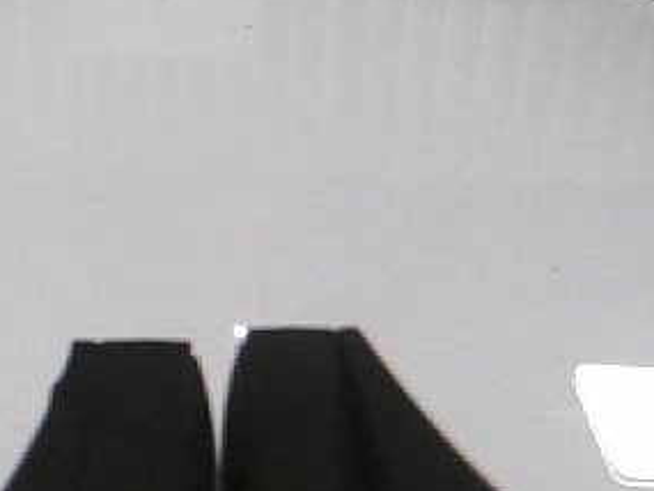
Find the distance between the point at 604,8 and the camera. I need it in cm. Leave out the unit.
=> 82.3
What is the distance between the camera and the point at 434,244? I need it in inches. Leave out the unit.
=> 20.7
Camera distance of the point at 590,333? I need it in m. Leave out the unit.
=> 0.476
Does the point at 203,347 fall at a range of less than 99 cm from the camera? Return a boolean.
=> true
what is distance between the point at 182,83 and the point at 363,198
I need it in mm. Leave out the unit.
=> 161
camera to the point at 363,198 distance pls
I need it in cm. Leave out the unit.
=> 55.5
